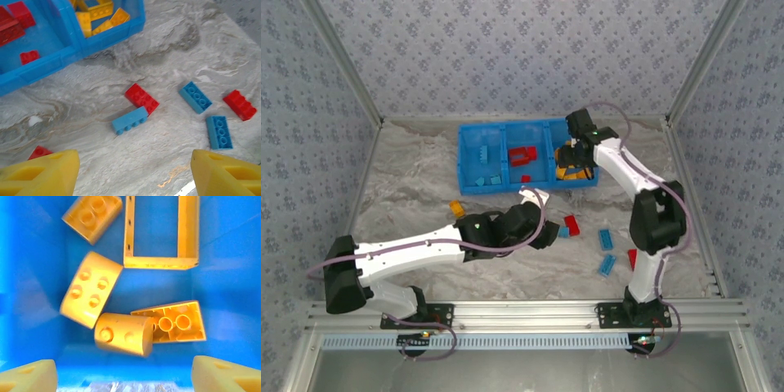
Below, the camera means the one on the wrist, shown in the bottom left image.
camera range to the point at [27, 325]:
12.7 cm
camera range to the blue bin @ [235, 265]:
13.5 cm
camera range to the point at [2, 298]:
10.5 cm
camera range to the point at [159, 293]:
21.3 cm
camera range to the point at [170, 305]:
18.4 cm
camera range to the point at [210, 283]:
16.8 cm
